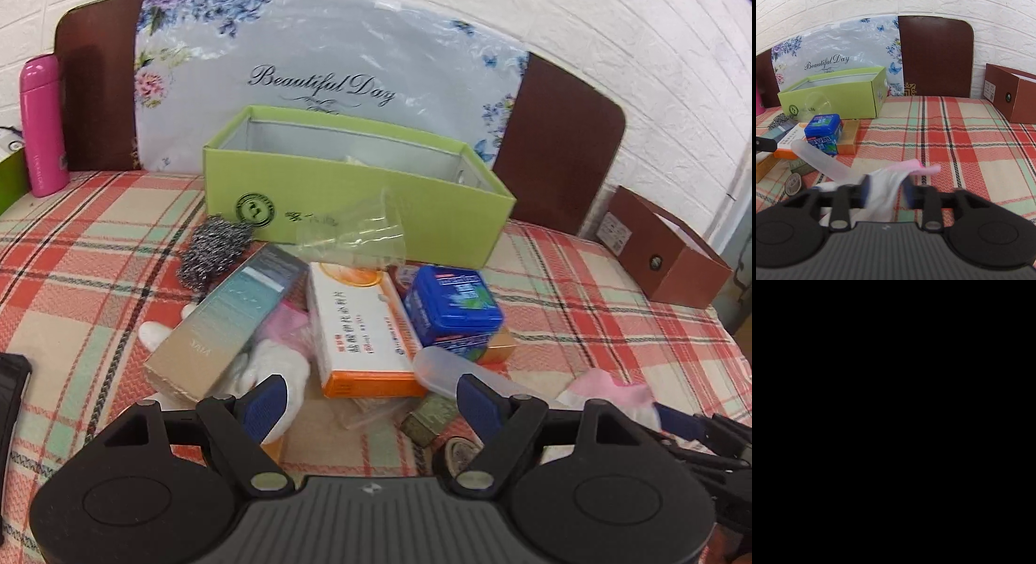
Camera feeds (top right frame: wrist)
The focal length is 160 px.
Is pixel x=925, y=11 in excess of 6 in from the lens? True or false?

True.

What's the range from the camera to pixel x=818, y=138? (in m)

Its depth is about 0.246 m.

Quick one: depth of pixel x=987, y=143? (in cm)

Close to 26.9 cm.

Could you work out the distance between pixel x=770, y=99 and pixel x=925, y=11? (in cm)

My estimate is 68.5 cm.

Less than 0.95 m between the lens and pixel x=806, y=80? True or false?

True.

